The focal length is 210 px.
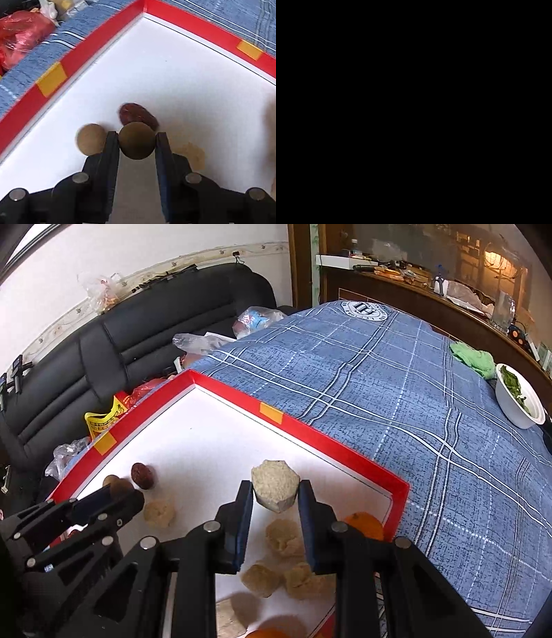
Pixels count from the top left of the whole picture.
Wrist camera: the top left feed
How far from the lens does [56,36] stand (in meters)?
0.194

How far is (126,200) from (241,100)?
0.427ft

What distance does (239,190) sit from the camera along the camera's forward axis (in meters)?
0.136

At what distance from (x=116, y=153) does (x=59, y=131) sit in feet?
0.213

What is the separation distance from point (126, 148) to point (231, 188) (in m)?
0.086

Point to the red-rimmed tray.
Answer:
[84, 61]

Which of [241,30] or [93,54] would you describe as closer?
[93,54]

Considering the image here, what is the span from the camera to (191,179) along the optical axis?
81 mm

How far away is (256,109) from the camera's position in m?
0.172

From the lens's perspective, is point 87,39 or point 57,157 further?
point 87,39

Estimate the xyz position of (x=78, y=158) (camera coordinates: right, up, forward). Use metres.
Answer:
(-0.040, -0.033, 0.140)

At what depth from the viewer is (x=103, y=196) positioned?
7.7 centimetres

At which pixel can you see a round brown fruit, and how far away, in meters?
[136, 140], 0.111 meters

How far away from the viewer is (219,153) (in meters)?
0.150

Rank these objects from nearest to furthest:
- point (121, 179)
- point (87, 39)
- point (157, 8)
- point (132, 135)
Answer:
point (132, 135), point (121, 179), point (87, 39), point (157, 8)

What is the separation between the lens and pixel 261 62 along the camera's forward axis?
0.183 m

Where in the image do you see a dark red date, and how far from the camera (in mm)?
(137, 114), 143 mm

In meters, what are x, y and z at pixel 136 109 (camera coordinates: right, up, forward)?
(-0.001, 0.002, 0.145)

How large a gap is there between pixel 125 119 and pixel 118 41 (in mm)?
92

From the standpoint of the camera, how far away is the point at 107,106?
161mm
